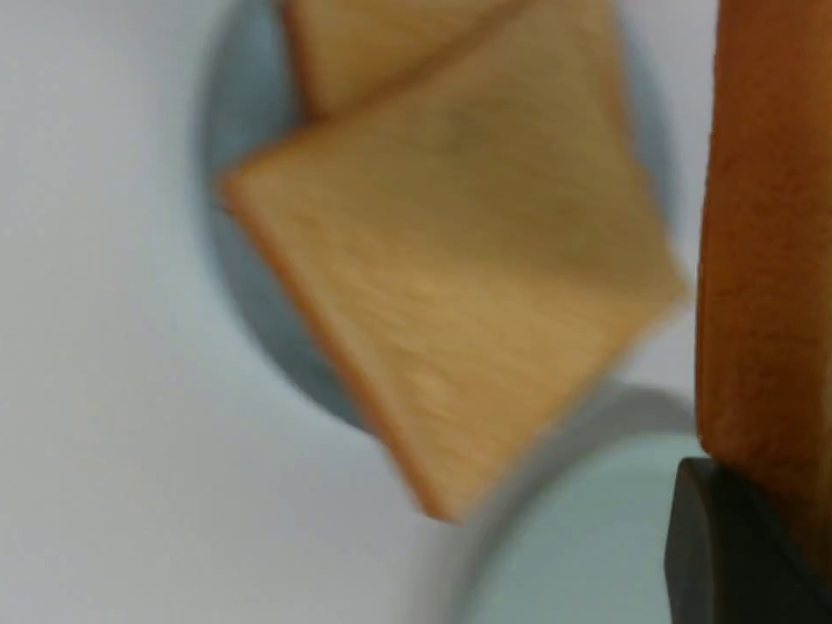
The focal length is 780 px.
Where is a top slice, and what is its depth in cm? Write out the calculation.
Pixel: (447, 215)
Edges: (393, 91), (582, 390)
Apparent span = sqrt((582 - 393)**2 + (390 - 91)**2) = 354 px
True span ~ 9.9 cm
Depth = focal length * true span / apparent span = 780 * 9.9 / 354 = 21.8 cm
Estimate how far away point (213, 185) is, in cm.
22.0
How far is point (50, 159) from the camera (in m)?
0.198
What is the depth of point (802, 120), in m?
0.085
